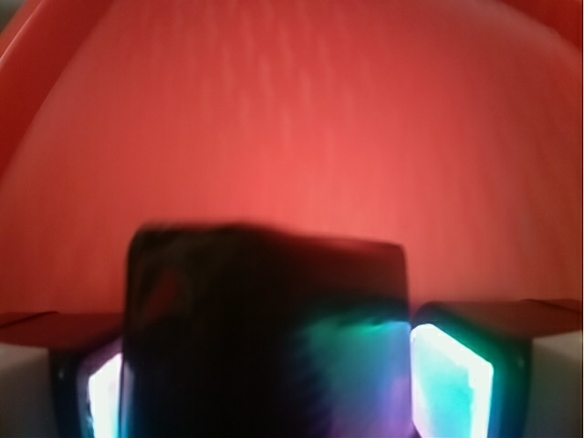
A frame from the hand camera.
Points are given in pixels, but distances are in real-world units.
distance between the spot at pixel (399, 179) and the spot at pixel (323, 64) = 0.045 meters
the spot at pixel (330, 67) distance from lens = 0.097 meters
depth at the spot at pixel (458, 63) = 0.097 meters
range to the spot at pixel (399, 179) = 0.089 meters
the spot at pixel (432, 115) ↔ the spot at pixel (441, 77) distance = 0.015 meters
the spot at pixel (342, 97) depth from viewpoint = 0.095 meters
